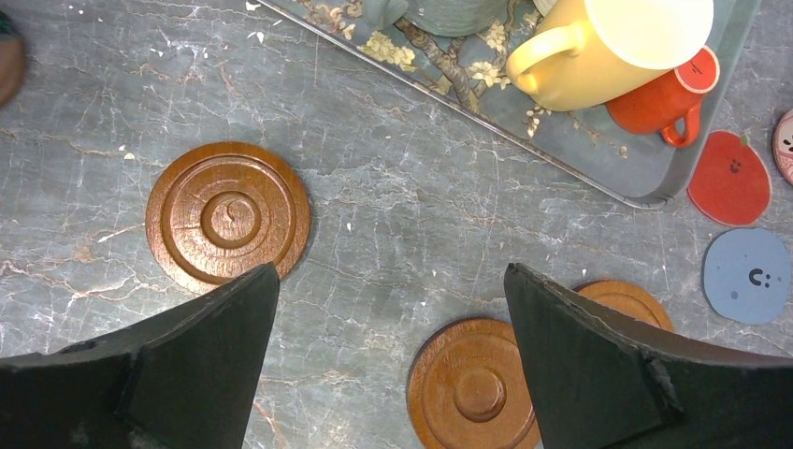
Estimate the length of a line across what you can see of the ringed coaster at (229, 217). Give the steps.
Real span ≈ 11.0 cm
Edge pixels: (146, 230), (308, 199)
Apparent span = √((308 − 146)² + (230 − 199)²) = 165 px
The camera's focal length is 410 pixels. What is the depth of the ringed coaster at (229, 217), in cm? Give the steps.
Distance = focal length × real span / apparent span = 410 × 11.0 / 165 = 27.3 cm
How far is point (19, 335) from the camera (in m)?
0.263
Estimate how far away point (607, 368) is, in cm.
7.9
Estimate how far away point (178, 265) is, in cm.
27.4
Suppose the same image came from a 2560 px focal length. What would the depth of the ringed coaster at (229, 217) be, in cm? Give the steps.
Distance = focal length × real span / apparent span = 2560 × 11.0 / 165 = 170.7 cm
